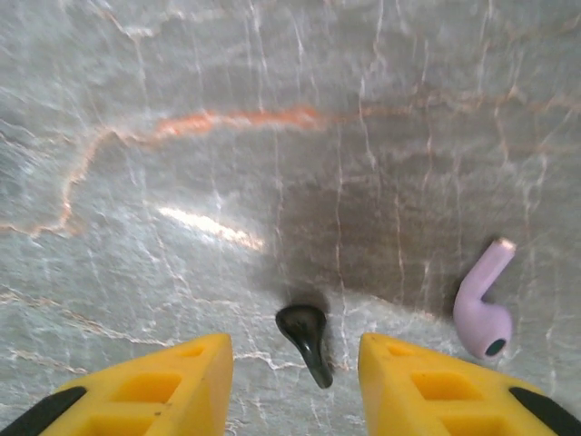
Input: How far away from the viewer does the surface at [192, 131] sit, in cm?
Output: 11.1
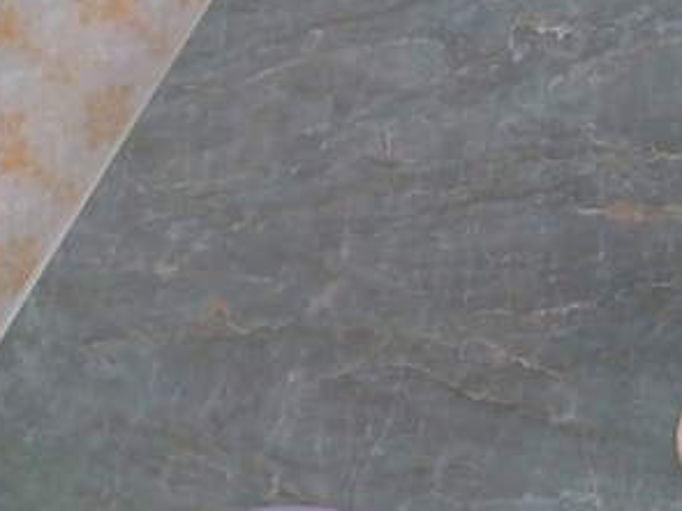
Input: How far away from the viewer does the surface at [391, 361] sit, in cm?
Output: 44.5
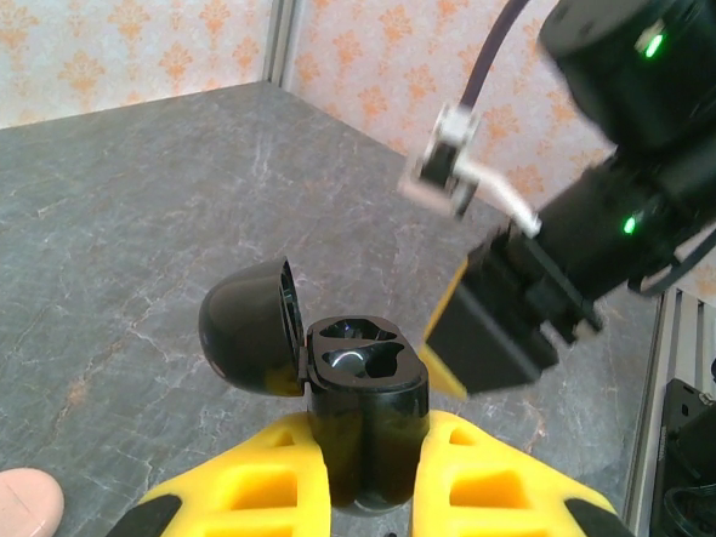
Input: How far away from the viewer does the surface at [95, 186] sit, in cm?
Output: 49.2
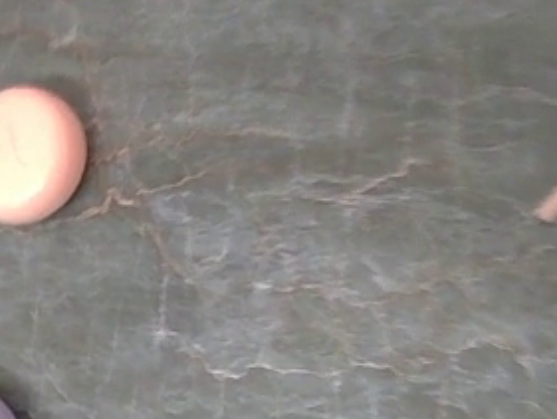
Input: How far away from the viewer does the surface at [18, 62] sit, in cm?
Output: 30.6
